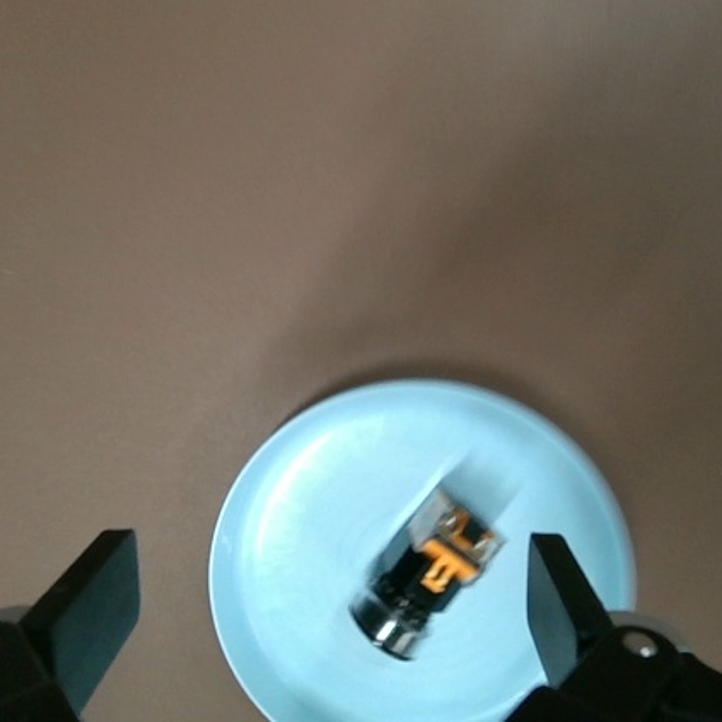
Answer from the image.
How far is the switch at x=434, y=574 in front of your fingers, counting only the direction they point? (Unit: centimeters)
Looks like 10.1 cm.

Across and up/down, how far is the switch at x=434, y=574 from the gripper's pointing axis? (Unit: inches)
Go 1.3 in to the right and 2.0 in down.

